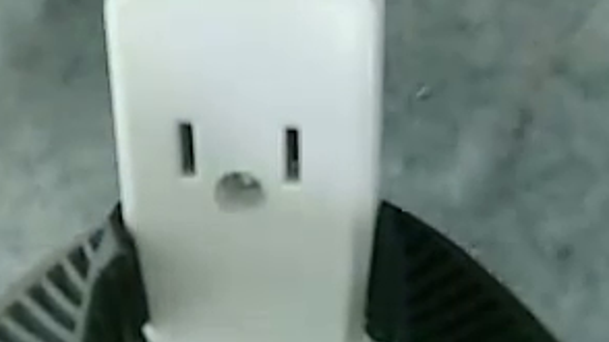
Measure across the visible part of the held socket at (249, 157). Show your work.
Real span ≈ 3.2 cm
Opposite edges: (117, 157), (378, 157)
Apparent span = 378 − 117 = 261 px
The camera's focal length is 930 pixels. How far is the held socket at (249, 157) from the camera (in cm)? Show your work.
Distance from the camera = focal length × real span / apparent span = 930 × 3.2 / 261 = 11.4 cm
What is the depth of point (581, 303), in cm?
14.3
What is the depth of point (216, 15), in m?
0.107
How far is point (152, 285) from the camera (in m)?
0.122
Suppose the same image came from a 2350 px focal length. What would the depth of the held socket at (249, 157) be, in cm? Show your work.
Distance from the camera = focal length × real span / apparent span = 2350 × 3.2 / 261 = 28.8 cm
